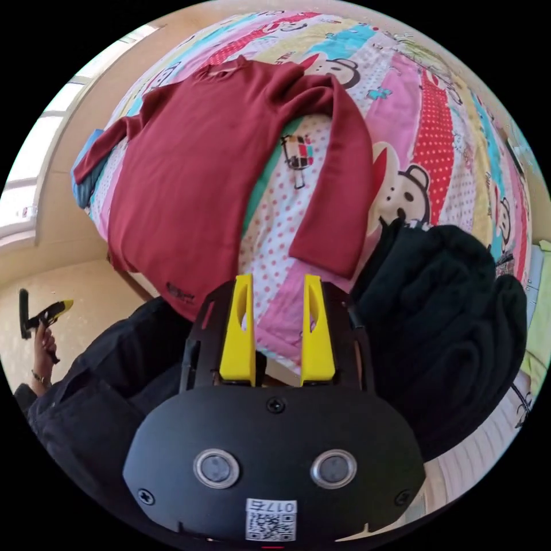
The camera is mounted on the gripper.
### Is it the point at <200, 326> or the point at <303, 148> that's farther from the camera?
point at <303, 148>

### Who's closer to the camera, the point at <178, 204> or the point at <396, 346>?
point at <396, 346>

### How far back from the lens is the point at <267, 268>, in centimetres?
24.4

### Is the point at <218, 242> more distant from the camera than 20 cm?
Yes

